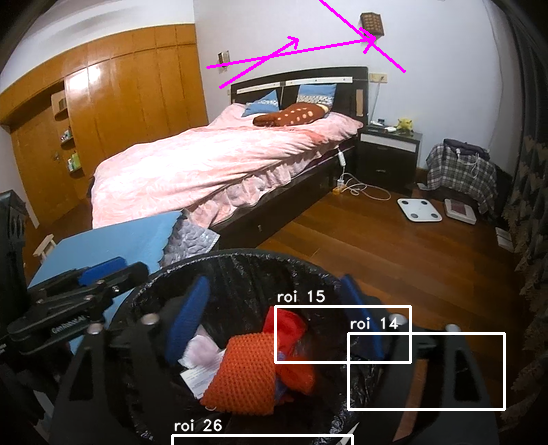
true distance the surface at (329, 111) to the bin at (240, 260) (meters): 1.8
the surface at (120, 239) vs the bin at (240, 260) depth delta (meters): 0.1
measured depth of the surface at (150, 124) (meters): 2.6
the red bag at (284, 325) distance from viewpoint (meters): 0.3
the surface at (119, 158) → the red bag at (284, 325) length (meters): 1.9
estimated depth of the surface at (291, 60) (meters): 1.8
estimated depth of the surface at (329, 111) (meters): 1.7
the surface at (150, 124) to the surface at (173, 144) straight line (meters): 1.9
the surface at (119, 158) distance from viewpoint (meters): 1.4
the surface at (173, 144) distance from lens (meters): 1.4
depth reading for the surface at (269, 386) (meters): 0.2
